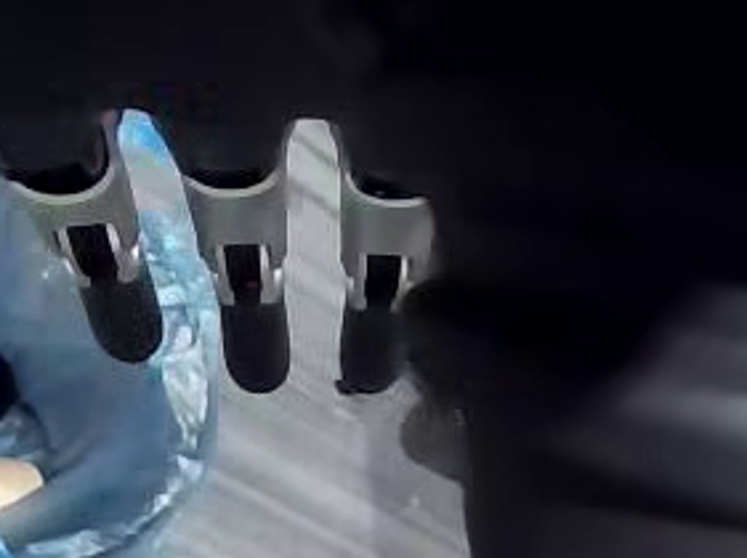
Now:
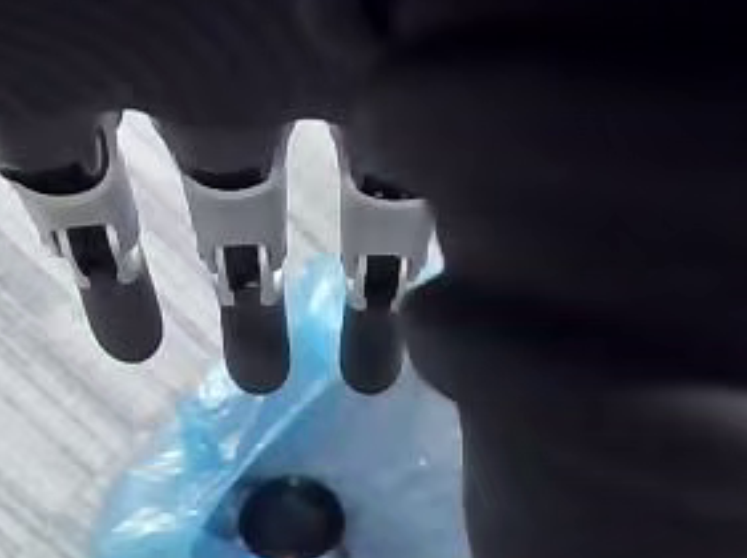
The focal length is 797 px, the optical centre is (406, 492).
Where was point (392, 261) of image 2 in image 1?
on the gripper
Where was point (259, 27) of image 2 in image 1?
on the gripper
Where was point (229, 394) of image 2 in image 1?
out of view
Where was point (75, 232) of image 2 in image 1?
on the gripper
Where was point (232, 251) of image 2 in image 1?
on the gripper
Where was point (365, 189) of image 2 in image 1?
on the gripper
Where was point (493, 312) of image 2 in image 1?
on the gripper
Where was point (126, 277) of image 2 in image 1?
on the gripper
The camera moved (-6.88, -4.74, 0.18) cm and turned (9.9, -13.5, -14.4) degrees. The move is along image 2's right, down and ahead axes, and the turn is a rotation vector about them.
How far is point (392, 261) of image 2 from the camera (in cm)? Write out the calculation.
In image 1: it moves with the camera, so can't triangulate
Depth: about 13.3 cm
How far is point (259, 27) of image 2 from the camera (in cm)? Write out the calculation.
In image 1: it moves with the camera, so can't triangulate
Depth: about 6.8 cm
